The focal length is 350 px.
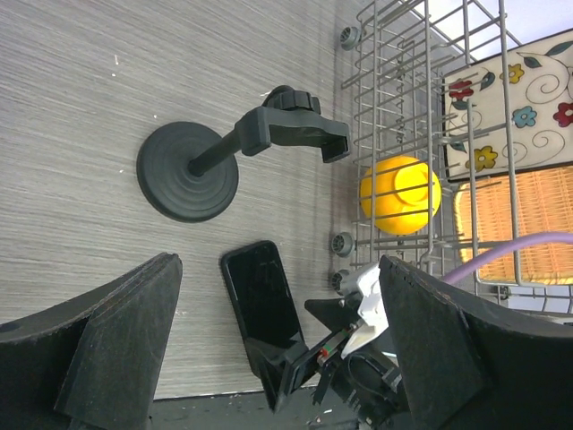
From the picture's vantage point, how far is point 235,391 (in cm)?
38.8

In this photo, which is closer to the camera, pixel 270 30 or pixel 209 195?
pixel 209 195

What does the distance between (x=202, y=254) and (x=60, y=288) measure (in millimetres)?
136

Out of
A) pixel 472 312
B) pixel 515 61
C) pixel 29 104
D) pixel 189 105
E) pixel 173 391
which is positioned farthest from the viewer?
pixel 515 61

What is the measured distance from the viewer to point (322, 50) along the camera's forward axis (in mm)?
548

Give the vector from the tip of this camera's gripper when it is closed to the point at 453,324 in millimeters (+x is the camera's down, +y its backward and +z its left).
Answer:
(8, 64, -44)

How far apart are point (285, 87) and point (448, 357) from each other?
0.196 meters

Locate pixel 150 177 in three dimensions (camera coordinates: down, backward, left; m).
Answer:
(-0.039, -0.353, 0.138)

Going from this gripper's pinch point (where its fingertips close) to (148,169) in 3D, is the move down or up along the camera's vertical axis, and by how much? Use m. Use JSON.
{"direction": "up", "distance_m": 0.066}

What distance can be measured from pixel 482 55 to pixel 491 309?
1010 mm

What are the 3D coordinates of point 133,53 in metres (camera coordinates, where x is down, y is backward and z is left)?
(-0.176, -0.375, 0.166)

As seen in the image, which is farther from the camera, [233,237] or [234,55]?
[234,55]

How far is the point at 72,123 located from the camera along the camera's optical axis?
0.331m

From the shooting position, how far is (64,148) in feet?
1.066

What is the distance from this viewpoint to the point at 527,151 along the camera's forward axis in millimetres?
541

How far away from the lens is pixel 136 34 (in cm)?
38.0

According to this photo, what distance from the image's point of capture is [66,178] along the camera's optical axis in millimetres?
322

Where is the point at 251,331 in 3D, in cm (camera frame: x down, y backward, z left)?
(13.0, -39.8, 4.1)

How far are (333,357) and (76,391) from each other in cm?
25.6

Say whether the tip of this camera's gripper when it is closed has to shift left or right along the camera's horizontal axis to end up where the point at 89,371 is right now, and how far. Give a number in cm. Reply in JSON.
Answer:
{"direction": "left", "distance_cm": 4.1}

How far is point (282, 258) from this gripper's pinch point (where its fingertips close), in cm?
30.1

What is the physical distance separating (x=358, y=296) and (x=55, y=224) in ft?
0.890

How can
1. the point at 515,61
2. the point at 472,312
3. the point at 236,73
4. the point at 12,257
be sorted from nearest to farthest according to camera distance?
the point at 472,312 < the point at 12,257 < the point at 236,73 < the point at 515,61

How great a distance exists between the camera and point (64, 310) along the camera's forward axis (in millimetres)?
85

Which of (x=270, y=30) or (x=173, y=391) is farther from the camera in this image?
(x=270, y=30)

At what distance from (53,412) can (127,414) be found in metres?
0.034

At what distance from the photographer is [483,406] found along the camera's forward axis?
0.074m
